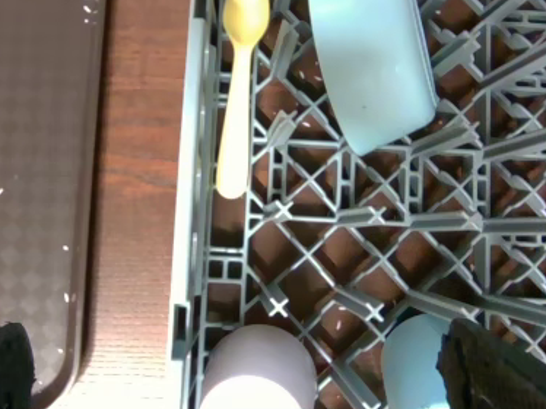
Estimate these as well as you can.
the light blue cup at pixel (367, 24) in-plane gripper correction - 71 mm right, 47 mm up
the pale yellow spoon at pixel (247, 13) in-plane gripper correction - 12 mm right, 45 mm up
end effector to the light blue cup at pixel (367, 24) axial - 188 mm
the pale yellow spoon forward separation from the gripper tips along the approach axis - 280 mm
